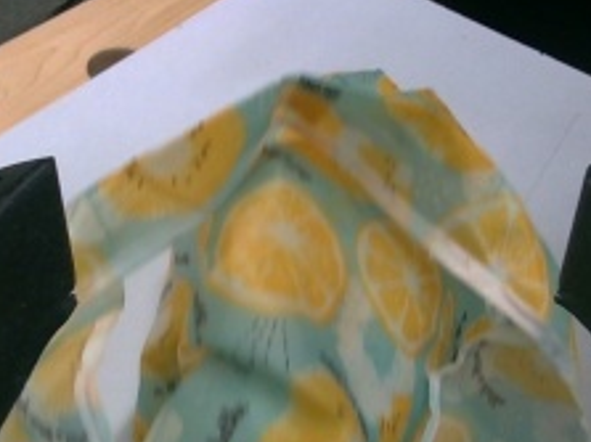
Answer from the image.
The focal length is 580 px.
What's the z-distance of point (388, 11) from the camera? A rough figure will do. 20 in
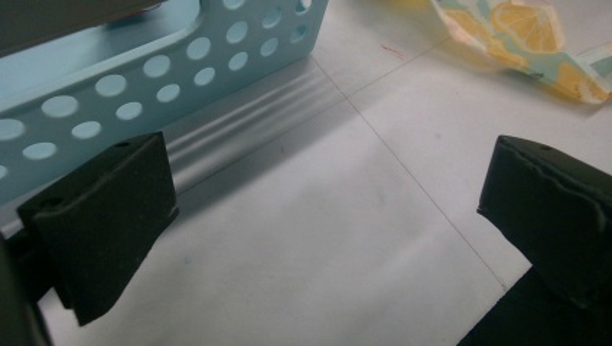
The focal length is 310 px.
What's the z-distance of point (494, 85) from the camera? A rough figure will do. 7 in
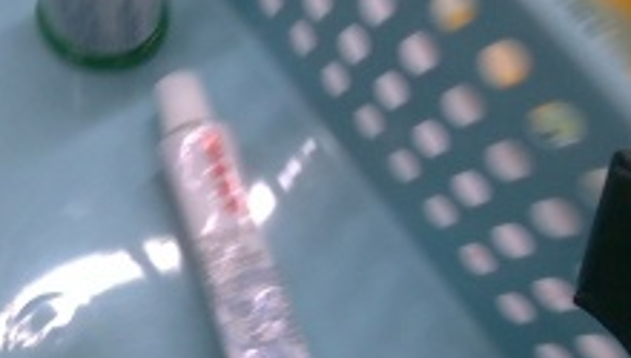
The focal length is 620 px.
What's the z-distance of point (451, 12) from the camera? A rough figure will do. 5 in
